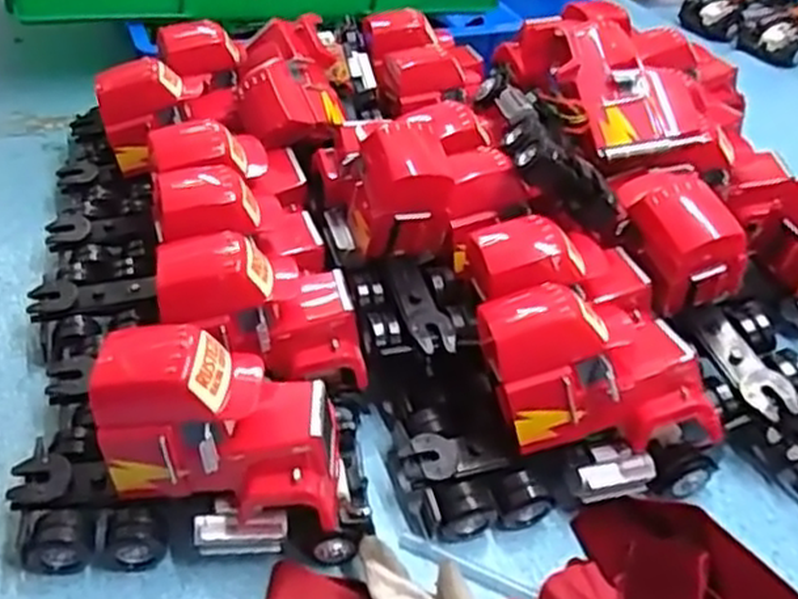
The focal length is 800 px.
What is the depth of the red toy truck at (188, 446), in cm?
44.1
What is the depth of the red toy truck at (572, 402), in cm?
48.7
